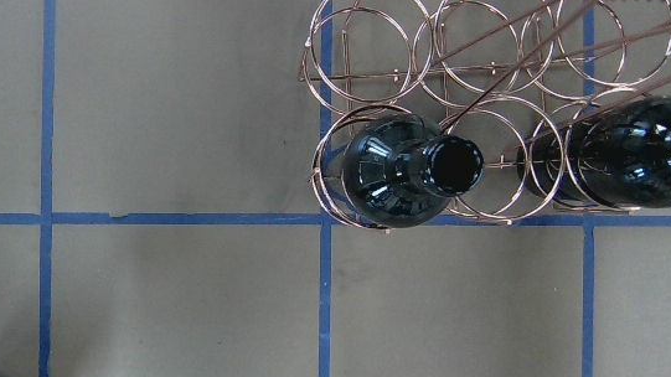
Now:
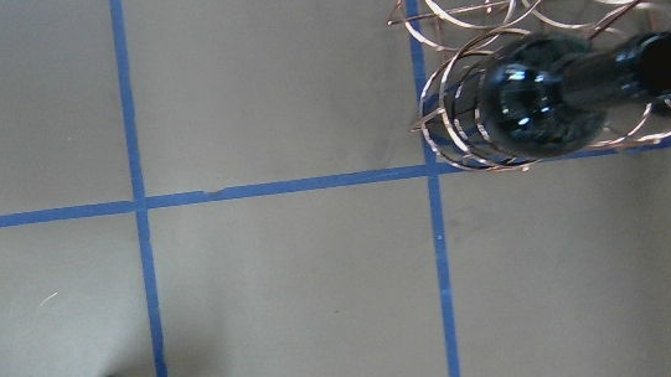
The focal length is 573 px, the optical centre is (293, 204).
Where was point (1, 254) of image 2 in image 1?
out of view
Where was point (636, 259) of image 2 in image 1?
[504, 326]
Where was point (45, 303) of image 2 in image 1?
out of view
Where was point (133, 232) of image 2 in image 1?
[35, 244]
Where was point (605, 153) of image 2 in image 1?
[481, 224]
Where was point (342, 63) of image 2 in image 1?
[255, 111]
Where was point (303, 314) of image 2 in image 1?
[188, 341]
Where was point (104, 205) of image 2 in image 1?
[11, 214]
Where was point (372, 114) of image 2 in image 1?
[277, 162]
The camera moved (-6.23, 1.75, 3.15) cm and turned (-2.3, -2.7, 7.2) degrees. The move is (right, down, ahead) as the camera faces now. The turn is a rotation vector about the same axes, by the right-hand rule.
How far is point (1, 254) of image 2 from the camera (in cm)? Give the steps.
In image 1: out of view, so can't triangulate
Estimated depth ≈ 48.0 cm
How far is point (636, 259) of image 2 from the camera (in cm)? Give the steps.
In image 1: (504, 326)
Lens distortion: small
Without the rotation = (504, 326) rotated by (2.3, 2.7, -7.2) degrees = (546, 275)
Shift in x = 546 - 636 = -90 px
Pixels from centre = 546 - 293 = 253 px
Depth = (focal length × move right - pixels from centre × move ahead) / shift = (573 × (-6.23) - 253 × 3.15) / (-90) = (-3569.79 - 796.95) / (-90) = -4366.74 / (-90) = 48.5 cm
